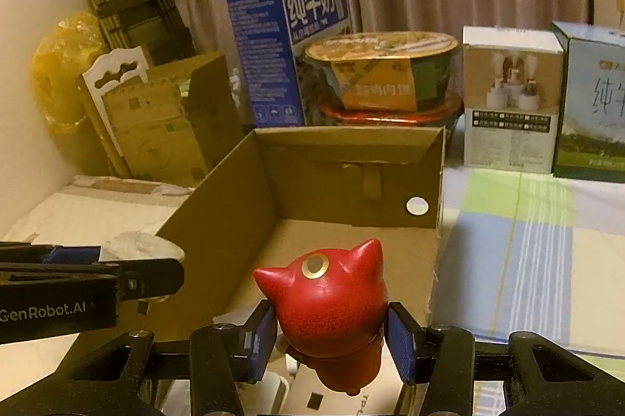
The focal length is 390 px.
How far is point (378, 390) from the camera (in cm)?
26.0
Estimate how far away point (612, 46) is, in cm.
33.8
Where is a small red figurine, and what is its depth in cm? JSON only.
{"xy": [327, 297], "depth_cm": 12.3}
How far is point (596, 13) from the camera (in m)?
0.922
